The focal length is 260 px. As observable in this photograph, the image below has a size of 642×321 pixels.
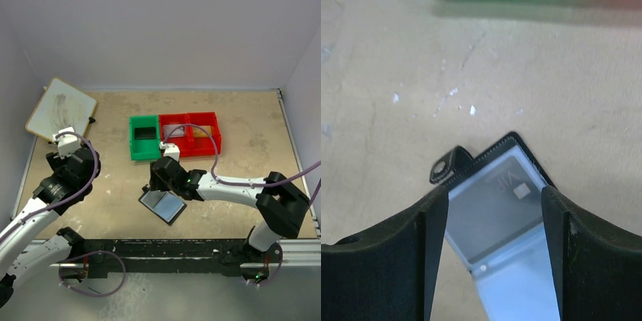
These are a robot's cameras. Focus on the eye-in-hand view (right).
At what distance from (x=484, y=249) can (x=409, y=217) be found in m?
0.128

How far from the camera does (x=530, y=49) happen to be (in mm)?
187

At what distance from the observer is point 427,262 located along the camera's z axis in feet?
0.347

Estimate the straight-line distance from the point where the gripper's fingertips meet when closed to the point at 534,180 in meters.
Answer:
0.052

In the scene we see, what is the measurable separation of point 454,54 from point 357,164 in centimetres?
13.8

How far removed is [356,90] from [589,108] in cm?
20.0

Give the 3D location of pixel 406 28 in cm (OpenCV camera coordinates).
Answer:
(-6.1, -10.8, 21.7)

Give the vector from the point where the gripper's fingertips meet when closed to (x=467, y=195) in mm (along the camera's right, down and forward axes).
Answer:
(-18, 10, 61)

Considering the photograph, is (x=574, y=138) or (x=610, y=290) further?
(x=574, y=138)

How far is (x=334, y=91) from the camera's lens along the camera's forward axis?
251mm

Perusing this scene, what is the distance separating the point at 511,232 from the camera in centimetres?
20.3

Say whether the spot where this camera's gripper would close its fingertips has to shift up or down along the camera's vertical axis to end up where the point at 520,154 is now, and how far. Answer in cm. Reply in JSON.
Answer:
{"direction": "up", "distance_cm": 2.2}

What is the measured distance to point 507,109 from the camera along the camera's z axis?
199 mm

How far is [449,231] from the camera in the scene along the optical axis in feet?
0.724

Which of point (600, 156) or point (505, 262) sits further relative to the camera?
point (505, 262)

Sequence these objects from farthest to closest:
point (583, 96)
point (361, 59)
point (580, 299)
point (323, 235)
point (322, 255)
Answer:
point (323, 235)
point (361, 59)
point (583, 96)
point (580, 299)
point (322, 255)

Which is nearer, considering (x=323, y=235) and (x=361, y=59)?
(x=361, y=59)

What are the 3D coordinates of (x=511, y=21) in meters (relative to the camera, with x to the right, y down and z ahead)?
(0.022, -0.100, 0.189)

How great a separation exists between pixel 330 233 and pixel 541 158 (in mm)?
232

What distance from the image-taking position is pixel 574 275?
8.6cm

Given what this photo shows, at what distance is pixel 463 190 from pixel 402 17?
0.149 metres

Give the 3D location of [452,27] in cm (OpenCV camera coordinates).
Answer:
(-2.2, -10.3, 20.5)

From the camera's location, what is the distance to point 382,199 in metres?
0.250

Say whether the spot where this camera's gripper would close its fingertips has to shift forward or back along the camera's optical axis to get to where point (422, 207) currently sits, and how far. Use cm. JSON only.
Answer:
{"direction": "back", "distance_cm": 4.0}

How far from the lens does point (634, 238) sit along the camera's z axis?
7.4 cm

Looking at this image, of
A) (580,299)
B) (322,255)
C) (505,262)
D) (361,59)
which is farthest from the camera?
(361,59)

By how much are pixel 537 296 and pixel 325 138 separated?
9.52 inches
